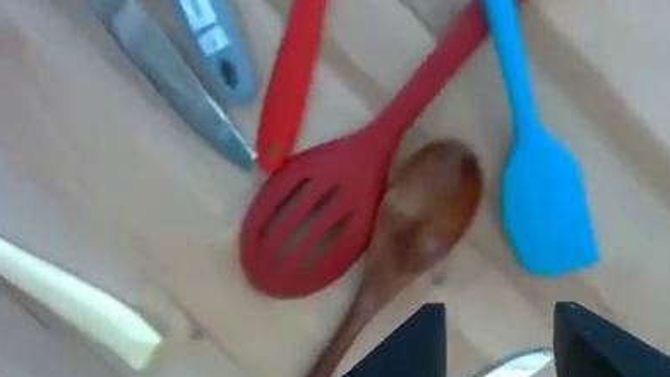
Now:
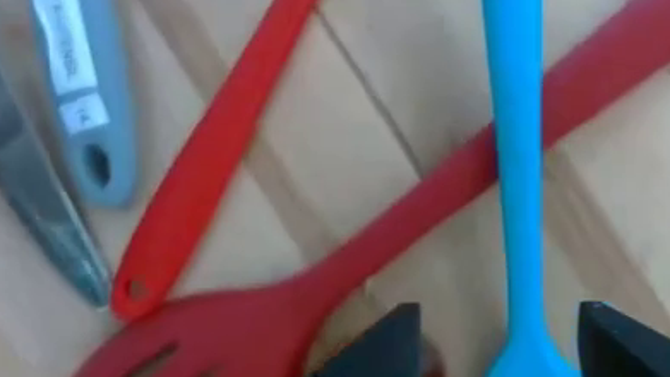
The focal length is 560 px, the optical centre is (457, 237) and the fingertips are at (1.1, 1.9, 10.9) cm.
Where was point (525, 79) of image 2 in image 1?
out of view
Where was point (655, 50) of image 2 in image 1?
out of view
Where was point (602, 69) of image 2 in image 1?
out of view
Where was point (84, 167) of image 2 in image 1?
[221, 77]
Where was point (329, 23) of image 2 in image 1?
out of view
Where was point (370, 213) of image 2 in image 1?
[407, 73]
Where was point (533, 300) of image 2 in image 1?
[528, 107]
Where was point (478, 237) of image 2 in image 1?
[484, 75]
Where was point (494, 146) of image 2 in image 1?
[483, 10]
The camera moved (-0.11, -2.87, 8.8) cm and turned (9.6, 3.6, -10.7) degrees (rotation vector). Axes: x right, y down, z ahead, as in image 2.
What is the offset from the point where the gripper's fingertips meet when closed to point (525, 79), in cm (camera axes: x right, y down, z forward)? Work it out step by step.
In image 1: out of view, so can't triangulate
Estimated depth ≈ 15.2 cm
Right of the camera = (x - centre x) * depth / focal length = (525 - 457) * 15.2 / 560 = 1.8 cm
Down from the camera = (y - centre y) * depth / focal length = (79 - 237) * 15.2 / 560 = -4.3 cm
From the fingertips = (right, down, depth) - fingertips = (1.8, -4.3, 15.2) - (1.1, 1.9, 10.9) = (0.7, -6.2, 4.3) cm
Between the fingers? no
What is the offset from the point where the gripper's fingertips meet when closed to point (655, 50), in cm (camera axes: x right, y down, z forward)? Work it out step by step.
In image 1: out of view, so can't triangulate
Estimated depth ≈ 17.0 cm
Right of the camera = (x - centre x) * depth / focal length = (655 - 457) * 17.0 / 560 = 6.0 cm
Down from the camera = (y - centre y) * depth / focal length = (50 - 237) * 17.0 / 560 = -5.7 cm
From the fingertips = (right, down, depth) - fingertips = (6.0, -5.7, 17.0) - (1.1, 1.9, 10.9) = (4.9, -7.6, 6.1) cm
Between the fingers? no
